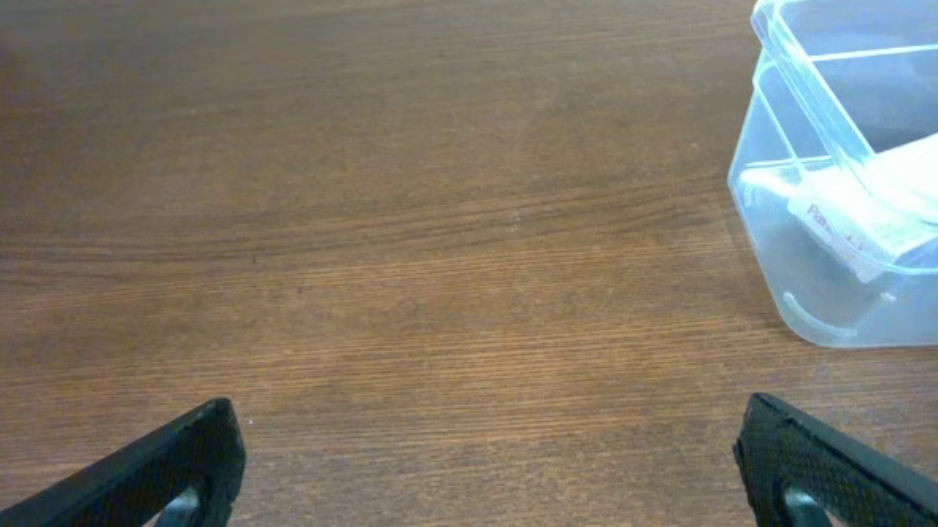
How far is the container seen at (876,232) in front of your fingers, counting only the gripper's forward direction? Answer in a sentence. The container seen at (876,232) lies ahead of the gripper tips, along the gripper axis, by 8.0 centimetres.
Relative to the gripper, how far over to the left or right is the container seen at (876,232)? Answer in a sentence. The off-center distance of the container seen at (876,232) from the gripper centerline is 12.4 centimetres right.
